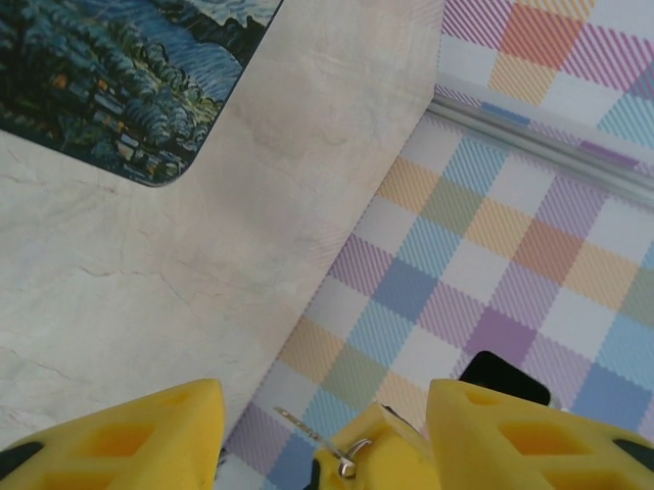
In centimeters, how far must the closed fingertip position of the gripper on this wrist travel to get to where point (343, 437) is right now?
6.0

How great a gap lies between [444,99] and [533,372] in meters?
0.502

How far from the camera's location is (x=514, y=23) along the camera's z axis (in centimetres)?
52.9

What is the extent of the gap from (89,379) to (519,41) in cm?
63.5

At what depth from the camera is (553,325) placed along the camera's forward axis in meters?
0.649

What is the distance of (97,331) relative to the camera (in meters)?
0.249

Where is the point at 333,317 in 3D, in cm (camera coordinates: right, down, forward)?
(2.2, 12.8, 71.6)

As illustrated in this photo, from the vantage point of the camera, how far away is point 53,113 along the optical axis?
0.088 metres

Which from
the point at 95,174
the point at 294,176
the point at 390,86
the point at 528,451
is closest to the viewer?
the point at 528,451

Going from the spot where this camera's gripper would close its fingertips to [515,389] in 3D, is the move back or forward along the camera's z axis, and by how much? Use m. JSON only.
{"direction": "forward", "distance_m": 0.103}

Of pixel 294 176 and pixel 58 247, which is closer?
pixel 58 247

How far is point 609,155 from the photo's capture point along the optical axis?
2.161 feet

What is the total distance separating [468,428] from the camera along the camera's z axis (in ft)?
0.224

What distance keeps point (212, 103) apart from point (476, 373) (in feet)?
0.595

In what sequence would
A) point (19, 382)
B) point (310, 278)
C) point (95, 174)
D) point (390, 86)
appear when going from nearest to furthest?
1. point (95, 174)
2. point (19, 382)
3. point (390, 86)
4. point (310, 278)

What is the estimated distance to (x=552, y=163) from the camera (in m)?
0.703

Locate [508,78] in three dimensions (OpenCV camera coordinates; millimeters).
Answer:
(293, -264, 622)

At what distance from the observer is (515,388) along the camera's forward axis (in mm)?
196

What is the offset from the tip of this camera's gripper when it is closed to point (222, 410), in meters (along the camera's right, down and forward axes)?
(-0.024, 0.003, 0.000)

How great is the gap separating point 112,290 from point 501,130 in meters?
0.697

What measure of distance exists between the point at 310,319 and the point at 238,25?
63.4 cm

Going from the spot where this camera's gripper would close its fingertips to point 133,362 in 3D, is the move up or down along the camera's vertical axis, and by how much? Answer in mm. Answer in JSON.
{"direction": "down", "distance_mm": 53}

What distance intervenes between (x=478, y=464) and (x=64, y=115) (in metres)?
0.109

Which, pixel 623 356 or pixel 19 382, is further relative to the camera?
pixel 623 356

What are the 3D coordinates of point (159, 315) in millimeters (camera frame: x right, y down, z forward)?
(-121, 52, 301)

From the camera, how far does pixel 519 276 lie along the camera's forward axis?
679 mm

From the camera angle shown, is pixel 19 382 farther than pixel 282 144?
No
